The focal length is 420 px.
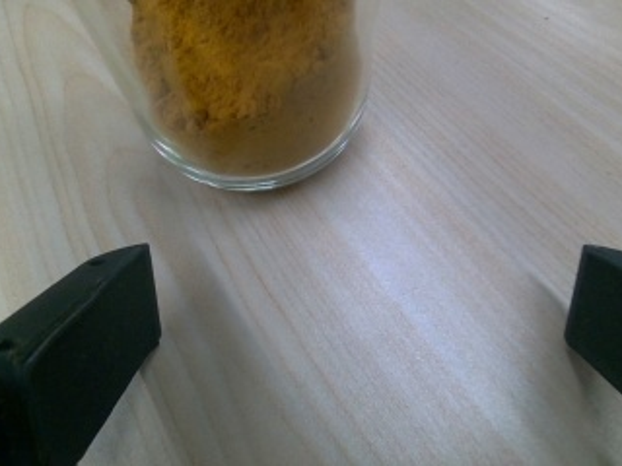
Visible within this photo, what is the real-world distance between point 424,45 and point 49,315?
0.636 ft

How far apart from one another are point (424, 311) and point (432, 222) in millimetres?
35

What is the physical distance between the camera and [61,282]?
0.081m

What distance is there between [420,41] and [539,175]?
88mm

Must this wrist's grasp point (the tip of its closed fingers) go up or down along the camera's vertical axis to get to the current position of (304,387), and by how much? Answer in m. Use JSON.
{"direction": "down", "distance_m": 0.039}

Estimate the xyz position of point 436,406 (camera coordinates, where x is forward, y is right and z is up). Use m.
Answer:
(0.126, 0.038, -0.053)

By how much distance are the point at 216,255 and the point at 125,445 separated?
0.211 ft

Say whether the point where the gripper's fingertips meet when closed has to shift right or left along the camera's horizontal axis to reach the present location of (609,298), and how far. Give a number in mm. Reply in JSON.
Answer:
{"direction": "right", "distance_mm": 52}

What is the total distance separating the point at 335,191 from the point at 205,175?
0.160 ft

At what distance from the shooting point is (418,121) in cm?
17.9

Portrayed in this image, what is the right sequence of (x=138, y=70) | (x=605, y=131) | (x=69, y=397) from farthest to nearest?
(x=605, y=131), (x=138, y=70), (x=69, y=397)

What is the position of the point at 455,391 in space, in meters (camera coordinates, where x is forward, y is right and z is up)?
(0.128, 0.045, -0.049)

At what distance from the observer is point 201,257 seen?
15.2 centimetres

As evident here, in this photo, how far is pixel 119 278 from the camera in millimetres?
84

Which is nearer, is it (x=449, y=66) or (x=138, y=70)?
(x=138, y=70)

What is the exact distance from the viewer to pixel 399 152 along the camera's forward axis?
0.172 m

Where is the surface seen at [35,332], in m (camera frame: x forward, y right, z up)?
(0.064, -0.041, -0.015)

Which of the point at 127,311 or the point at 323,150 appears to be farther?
the point at 323,150

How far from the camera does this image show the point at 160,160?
6.79 inches

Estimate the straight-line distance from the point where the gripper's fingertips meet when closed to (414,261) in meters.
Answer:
0.044

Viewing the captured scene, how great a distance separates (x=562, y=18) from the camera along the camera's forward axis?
20.8 cm

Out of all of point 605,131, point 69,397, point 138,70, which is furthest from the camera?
point 605,131

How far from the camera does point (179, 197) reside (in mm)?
164

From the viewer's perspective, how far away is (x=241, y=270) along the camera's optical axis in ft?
0.489

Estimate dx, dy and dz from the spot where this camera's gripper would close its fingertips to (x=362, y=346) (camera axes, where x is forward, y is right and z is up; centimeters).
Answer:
(2.4, 0.4, -2.8)

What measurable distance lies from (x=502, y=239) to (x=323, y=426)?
0.090 metres

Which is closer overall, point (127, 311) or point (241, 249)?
point (127, 311)
